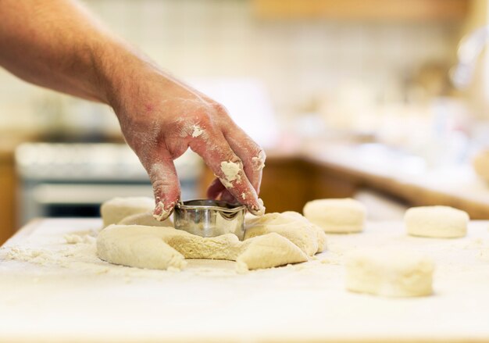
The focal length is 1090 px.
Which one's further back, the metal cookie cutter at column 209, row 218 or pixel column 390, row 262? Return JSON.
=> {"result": "metal cookie cutter at column 209, row 218"}
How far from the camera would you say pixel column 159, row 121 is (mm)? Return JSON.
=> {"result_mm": 975}
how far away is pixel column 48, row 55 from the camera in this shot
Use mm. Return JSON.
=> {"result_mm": 1118}
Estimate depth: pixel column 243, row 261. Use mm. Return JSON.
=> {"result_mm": 890}
